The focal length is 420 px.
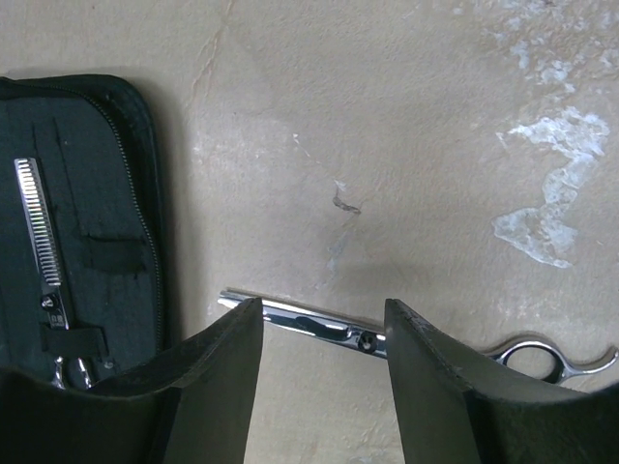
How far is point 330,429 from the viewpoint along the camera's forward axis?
201mm

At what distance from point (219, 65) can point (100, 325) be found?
0.140 meters

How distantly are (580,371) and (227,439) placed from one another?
0.485 feet

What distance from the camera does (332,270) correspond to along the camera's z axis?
0.608 feet

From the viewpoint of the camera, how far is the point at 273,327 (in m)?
0.198

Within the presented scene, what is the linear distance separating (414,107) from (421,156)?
0.062 ft

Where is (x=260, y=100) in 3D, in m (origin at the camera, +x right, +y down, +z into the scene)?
(-0.020, -0.056, 0.179)

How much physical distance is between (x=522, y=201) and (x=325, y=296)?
3.57 inches

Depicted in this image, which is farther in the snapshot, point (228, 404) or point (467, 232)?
point (467, 232)

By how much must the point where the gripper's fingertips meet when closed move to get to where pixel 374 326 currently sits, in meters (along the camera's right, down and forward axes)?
(0.024, 0.014, 0.037)

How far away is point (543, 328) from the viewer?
16.7cm

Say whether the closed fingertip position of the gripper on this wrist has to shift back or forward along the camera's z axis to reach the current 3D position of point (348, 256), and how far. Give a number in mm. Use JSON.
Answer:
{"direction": "forward", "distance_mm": 34}

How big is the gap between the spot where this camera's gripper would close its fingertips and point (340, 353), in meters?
0.053

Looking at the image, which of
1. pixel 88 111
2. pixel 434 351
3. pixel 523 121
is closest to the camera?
pixel 434 351

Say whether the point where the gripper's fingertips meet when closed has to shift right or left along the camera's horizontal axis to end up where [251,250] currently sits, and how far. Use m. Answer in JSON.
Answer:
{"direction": "left", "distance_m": 0.031}

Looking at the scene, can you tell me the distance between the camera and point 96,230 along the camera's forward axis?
0.204 metres

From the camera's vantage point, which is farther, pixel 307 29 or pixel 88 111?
pixel 88 111

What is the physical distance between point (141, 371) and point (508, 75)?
0.153 m

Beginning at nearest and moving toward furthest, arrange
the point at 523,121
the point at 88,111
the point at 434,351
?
the point at 434,351
the point at 523,121
the point at 88,111

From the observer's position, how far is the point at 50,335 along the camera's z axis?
0.729ft

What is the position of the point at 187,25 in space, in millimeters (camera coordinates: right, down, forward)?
(-52, -88, 181)

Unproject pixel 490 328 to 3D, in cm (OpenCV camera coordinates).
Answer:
(7.6, 4.0, 17.2)

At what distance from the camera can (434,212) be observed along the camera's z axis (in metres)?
0.169

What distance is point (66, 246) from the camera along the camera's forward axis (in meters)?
0.210

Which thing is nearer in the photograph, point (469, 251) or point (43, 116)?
point (469, 251)

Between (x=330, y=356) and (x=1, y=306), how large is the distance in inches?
6.98

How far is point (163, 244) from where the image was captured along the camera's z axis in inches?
7.79
